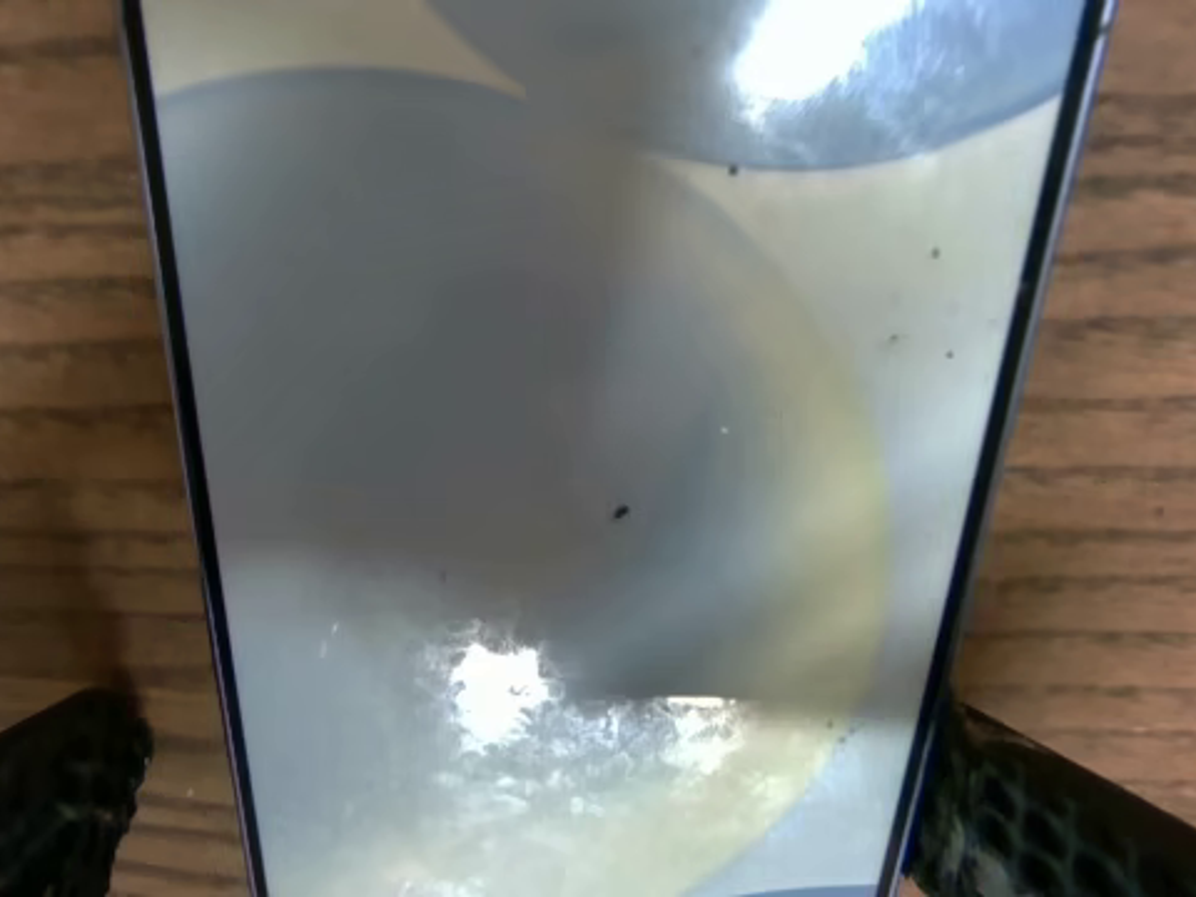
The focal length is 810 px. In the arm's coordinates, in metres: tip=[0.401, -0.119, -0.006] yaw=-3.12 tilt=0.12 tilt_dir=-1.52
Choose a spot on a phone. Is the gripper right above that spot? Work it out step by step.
Phone: at (606, 250)
Spot straight below the gripper: (519, 736)
Error right in the picture ≈ 0.007 m
Error up in the picture ≈ 0.056 m
Picture right, in the arm's axes = (cos(yaw), sin(yaw)) = (cos(-3.12), sin(-3.12)) = (-1.000, -0.022)
Picture up, in the arm's axes = (-sin(yaw), cos(yaw)) = (0.022, -1.000)
Move = error right × picture right + error up × picture up = 0.007 × (-1.000, -0.022) + 0.056 × (0.022, -1.000) = (-0.006, -0.056) m
New position = tip + move = (0.401, -0.119) + (-0.006, -0.056) = (0.395, -0.175) m
Length of the move = √((-0.006)² + (-0.056)²) = 0.056 m
Lined up (within 0.02 m)? 0.056 ≥ 0.02, so no
